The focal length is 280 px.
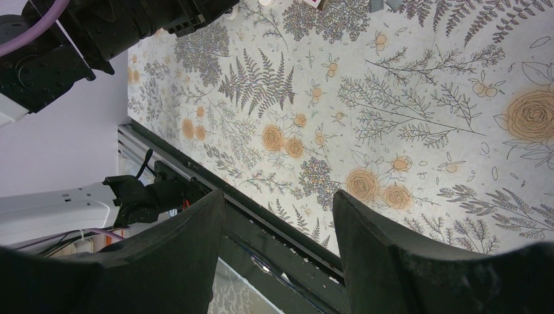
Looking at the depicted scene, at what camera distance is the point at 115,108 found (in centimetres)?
73.1

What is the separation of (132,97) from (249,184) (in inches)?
16.15

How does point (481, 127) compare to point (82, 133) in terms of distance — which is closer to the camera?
point (481, 127)

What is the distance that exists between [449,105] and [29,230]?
544mm

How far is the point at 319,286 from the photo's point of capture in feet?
1.340

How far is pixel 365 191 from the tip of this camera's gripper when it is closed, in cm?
21.7

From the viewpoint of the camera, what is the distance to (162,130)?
61.1 centimetres

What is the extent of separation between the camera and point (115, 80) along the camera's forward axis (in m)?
0.702

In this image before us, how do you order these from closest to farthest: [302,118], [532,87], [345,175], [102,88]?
1. [532,87]
2. [345,175]
3. [302,118]
4. [102,88]

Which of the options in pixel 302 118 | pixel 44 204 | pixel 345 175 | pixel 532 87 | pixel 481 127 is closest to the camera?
pixel 532 87

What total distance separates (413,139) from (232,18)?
31.6 cm

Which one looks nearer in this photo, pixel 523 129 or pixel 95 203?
pixel 523 129

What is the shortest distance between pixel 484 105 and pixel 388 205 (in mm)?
138

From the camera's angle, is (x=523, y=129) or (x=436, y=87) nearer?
(x=523, y=129)

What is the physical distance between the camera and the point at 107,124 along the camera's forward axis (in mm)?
730

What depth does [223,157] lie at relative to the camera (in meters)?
0.497

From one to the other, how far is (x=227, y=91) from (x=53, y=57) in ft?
0.773

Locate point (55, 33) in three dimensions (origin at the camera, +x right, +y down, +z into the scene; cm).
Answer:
(-21.3, -12.0, 26.5)

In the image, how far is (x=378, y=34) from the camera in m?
0.298

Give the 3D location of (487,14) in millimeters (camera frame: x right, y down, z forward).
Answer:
(178, -125, 240)

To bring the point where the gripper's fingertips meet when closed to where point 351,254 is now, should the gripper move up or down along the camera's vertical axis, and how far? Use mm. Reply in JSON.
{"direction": "down", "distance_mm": 18}

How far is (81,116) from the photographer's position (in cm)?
67.6

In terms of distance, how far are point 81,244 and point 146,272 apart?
783 millimetres

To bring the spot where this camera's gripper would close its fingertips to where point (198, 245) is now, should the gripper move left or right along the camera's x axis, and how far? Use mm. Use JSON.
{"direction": "left", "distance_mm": 28}

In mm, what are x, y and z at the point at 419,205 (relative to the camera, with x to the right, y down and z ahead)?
(150, 49, 303)

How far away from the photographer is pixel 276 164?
0.420 metres

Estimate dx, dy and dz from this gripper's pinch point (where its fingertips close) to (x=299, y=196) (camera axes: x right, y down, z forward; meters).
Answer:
(0.029, 0.033, 0.255)
